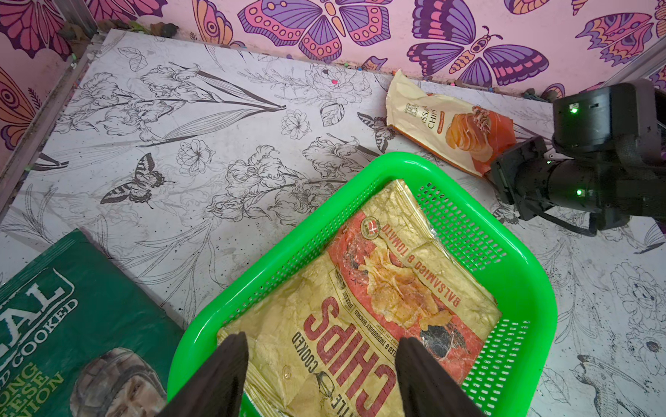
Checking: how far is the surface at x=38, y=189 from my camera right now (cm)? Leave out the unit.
32.1

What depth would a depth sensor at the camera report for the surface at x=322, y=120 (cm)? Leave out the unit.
47.1

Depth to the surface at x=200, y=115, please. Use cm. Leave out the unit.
41.8

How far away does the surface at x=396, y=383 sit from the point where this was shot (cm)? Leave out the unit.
26.4

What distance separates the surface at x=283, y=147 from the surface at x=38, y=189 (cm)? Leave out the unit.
33.2

